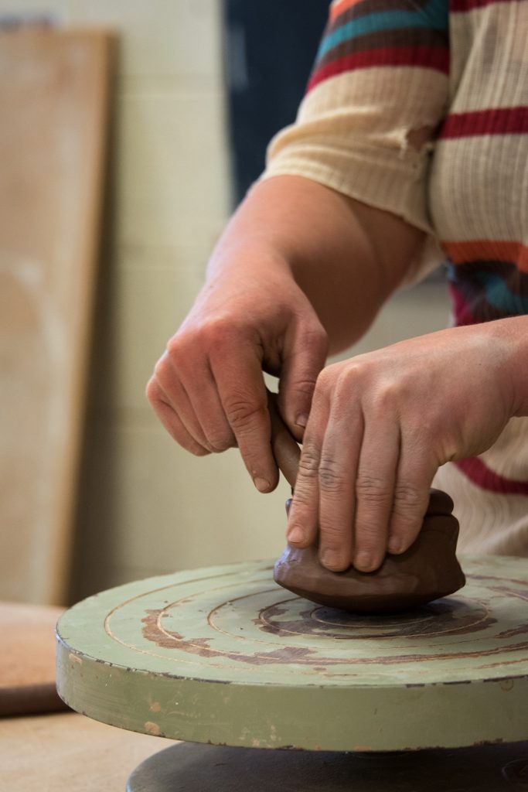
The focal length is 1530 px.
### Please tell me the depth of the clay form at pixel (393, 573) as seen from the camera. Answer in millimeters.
747 mm

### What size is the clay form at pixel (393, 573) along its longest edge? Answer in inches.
3.3 in

